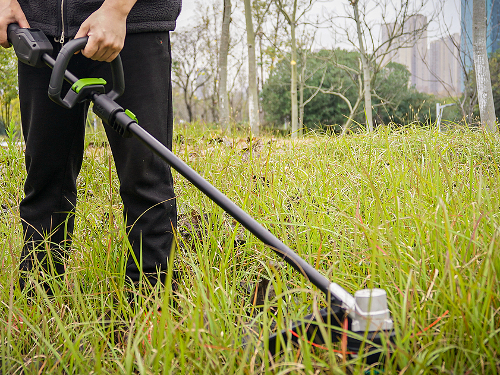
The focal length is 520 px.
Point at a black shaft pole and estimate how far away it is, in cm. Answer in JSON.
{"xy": [244, 219], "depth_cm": 120.8}
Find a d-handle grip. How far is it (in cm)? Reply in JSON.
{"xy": [62, 71], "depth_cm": 134.5}
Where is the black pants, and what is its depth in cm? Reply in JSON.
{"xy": [127, 154], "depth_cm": 157.5}
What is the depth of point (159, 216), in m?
1.607
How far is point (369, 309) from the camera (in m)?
1.096
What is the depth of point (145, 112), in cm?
156.7
